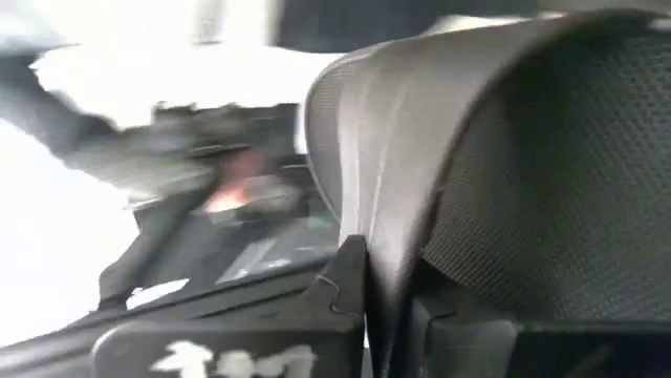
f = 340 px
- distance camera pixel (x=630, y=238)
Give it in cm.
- Around 10.2 cm.
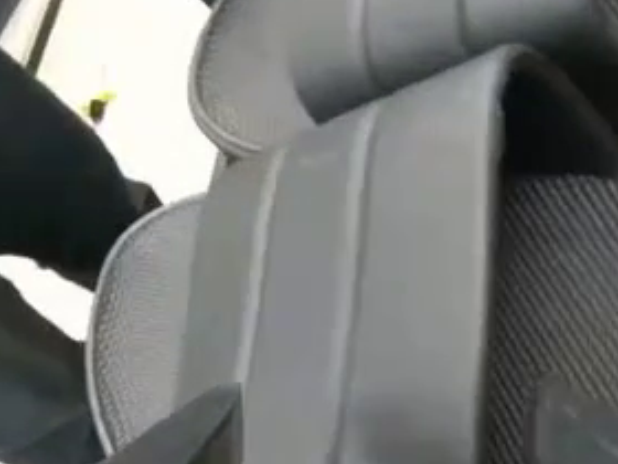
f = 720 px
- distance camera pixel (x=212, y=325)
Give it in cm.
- Around 16.0 cm.
